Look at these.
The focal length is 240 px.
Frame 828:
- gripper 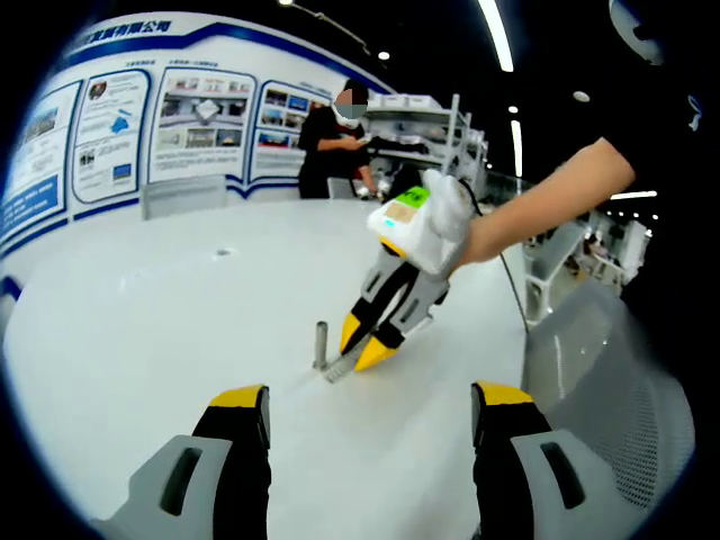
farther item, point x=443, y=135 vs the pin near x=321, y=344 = Point x=443, y=135
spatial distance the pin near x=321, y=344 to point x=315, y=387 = 4.6 cm
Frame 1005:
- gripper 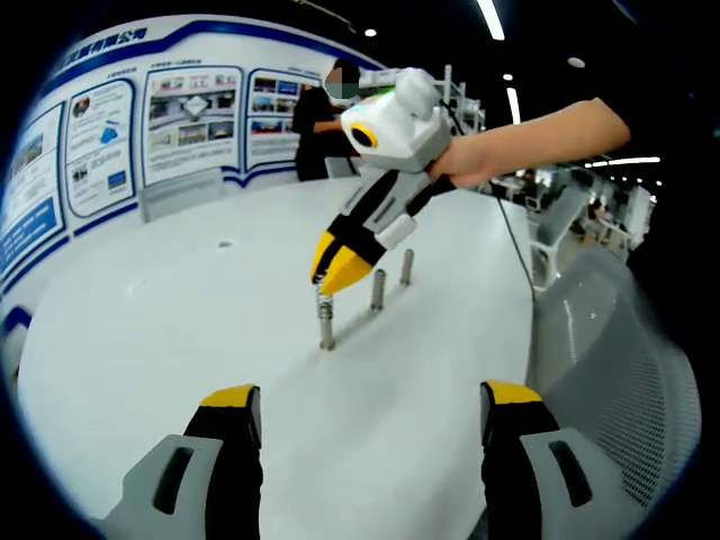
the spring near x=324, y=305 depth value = 22.5 cm
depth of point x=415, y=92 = 13.2 cm
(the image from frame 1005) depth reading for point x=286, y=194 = 95.6 cm
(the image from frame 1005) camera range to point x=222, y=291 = 32.3 cm
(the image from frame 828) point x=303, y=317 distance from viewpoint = 32.2 cm
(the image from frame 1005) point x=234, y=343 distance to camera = 24.1 cm
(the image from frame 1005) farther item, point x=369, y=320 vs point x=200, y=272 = Point x=200, y=272
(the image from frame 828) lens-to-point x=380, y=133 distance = 321.2 cm
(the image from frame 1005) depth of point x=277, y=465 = 13.5 cm
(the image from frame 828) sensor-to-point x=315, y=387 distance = 21.9 cm
